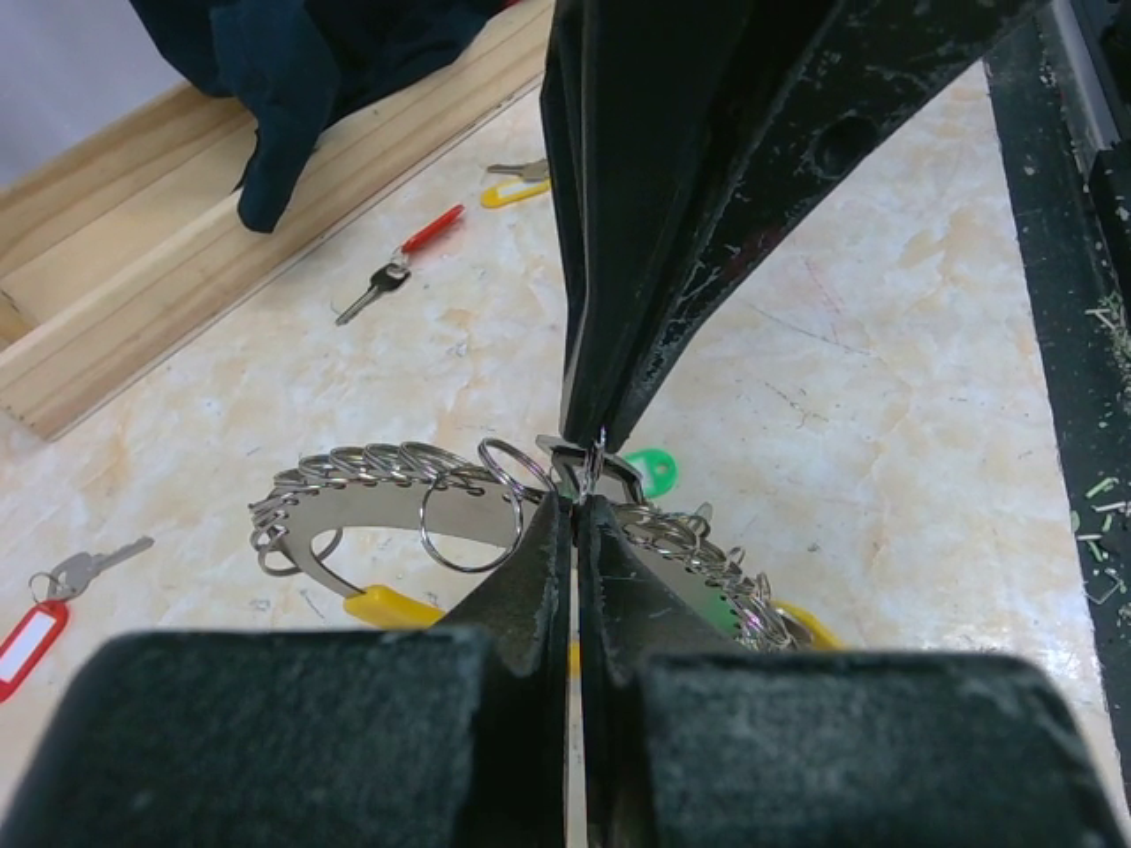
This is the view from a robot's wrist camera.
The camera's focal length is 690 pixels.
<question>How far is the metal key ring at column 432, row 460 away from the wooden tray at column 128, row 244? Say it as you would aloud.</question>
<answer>Forty-nine centimetres</answer>
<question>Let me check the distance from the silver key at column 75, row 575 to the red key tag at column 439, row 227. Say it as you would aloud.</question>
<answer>Twenty-seven centimetres</answer>
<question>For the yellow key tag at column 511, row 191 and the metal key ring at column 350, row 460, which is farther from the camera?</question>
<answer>The yellow key tag</answer>
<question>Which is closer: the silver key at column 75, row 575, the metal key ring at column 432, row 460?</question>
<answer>The metal key ring</answer>
